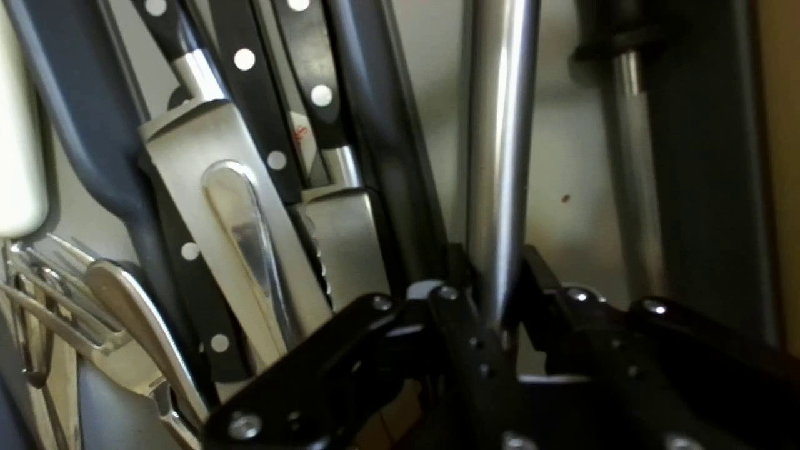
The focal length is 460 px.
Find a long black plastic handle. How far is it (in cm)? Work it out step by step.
Position in the image: (301, 24)
Edge pixels: (294, 76), (336, 66)
Span in the image = sqrt((336 - 294)^2 + (76 - 66)^2) = 43 px
Real span ≈ 1.6 cm
Distance from the camera = focal length * real span / span in the image = 460 * 1.6 / 43 = 17.1 cm
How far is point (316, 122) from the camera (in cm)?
17.0
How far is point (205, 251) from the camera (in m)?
0.180
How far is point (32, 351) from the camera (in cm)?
21.0
